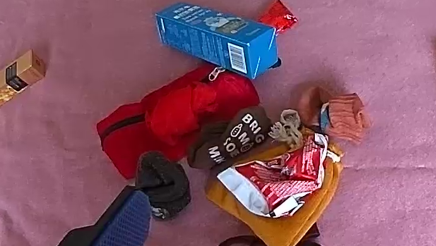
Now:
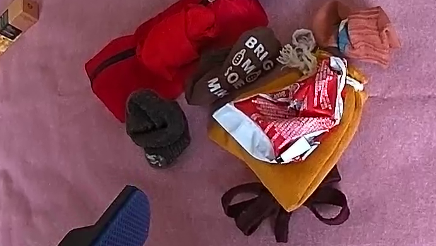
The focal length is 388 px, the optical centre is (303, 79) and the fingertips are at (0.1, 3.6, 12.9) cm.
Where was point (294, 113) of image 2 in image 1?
[285, 177]
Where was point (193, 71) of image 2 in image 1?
[194, 139]
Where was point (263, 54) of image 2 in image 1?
[256, 129]
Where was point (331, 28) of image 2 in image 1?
[314, 110]
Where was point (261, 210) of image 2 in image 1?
out of view
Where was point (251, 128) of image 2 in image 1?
[249, 188]
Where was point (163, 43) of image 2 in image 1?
[170, 113]
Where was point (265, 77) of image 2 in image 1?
[257, 148]
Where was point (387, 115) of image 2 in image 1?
[359, 183]
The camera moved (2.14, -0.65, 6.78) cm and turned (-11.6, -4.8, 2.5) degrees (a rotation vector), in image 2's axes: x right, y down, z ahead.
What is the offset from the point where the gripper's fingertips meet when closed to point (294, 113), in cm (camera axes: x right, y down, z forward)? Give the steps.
In image 1: (285, 177)
Lens distortion: small
Without the rotation = (285, 177) rotated by (11.6, 4.8, -2.5) degrees = (320, 96)
Shift in x = 320 - 294 = 26 px
Pixels from centre = 320 - 303 = 17 px
Depth = (focal length * move right - pixels from centre * move ahead) / shift = (388 * 2.14 - 17 * 6.78) / 26 = (830.32 - 115.26) / 26 = 715.06 / 26 = 27.5 cm
Right of the camera = (x - centre x) * depth / focal length = (294 - 303) * 27.5 / 388 = -0.6 cm
Down from the camera = (y - centre y) * depth / focal length = (113 - 79) * 27.5 / 388 = 2.4 cm
Offset = (right, down, depth) - fingertips = (-0.6, 2.4, 27.5) - (0.1, 3.6, 12.9) = (-0.7, -1.2, 14.6) cm
Would closing now pinch that exact spot? no
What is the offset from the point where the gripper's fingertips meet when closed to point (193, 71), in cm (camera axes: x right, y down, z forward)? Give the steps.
In image 1: (194, 139)
Lens distortion: small
Without the rotation = (194, 139) rotated by (11.6, 4.8, -2.5) degrees = (230, 63)
Shift in x = 230 - 193 = 37 px
Pixels from centre = 230 - 303 = -73 px
Depth = (focal length * move right - pixels from centre * move ahead) / shift = (388 * 2.14 - (-73) * 6.78) / 37 = (830.32 - (-494.94)) / 37 = 1325.26 / 37 = 35.8 cm
Right of the camera ~ -10.4 cm
Down from the camera ~ -0.8 cm
Offset = (right, down, depth) - fingertips = (-10.4, -0.8, 35.8) - (0.1, 3.6, 12.9) = (-10.5, -4.4, 22.9) cm
Would closing now pinch that exact spot? no
